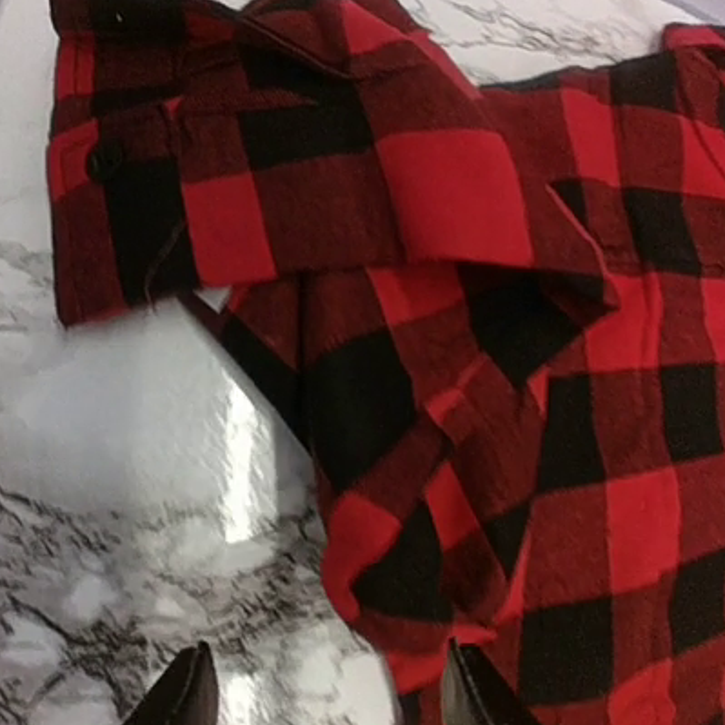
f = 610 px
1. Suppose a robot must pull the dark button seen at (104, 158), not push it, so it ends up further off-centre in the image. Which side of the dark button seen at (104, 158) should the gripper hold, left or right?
left
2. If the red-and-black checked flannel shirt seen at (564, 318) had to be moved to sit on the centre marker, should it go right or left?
left
